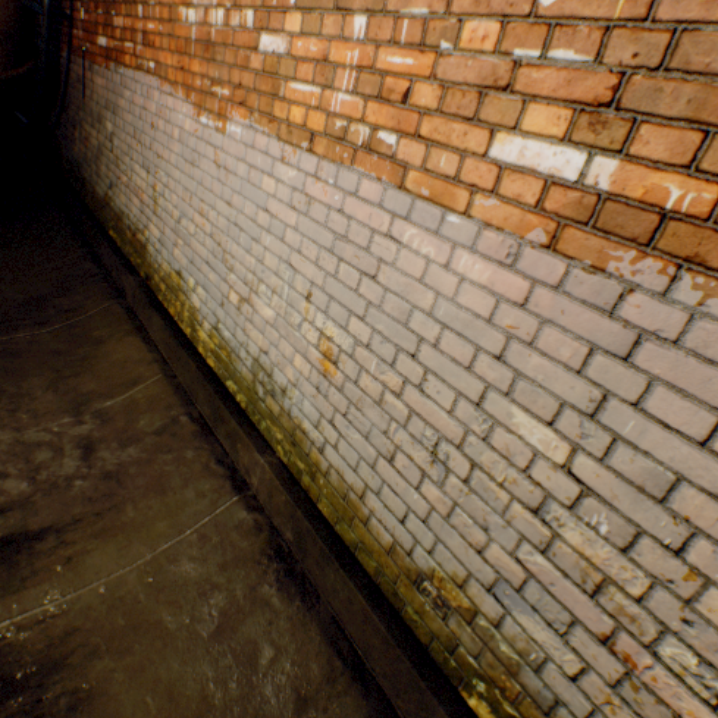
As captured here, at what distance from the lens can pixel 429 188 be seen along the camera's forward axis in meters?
1.64

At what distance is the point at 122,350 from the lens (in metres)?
3.61

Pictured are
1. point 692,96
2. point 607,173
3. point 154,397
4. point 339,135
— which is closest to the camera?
point 692,96

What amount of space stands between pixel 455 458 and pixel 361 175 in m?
1.16

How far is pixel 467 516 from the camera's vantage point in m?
1.71

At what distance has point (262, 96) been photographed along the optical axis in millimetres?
2338

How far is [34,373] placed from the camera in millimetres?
3408

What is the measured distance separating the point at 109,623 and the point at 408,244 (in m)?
2.14

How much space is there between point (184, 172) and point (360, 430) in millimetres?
2354

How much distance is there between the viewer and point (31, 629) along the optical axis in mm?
2060

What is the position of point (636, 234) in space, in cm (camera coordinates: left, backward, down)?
(-68, -119, -31)

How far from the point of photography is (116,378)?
3.40 metres

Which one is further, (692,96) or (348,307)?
(348,307)

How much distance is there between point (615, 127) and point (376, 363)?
1.14m

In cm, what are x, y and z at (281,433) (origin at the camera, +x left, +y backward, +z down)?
(44, -260, 41)

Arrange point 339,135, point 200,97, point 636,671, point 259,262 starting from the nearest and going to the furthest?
point 636,671 → point 339,135 → point 259,262 → point 200,97

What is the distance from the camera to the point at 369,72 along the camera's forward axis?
1758 mm

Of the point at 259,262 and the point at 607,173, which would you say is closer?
the point at 607,173

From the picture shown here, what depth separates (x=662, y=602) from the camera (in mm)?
1287

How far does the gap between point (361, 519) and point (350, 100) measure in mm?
1794

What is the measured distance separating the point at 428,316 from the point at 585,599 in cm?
98

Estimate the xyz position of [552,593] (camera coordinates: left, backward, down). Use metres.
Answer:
(-0.58, -1.51, 0.70)

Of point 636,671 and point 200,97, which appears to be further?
point 200,97
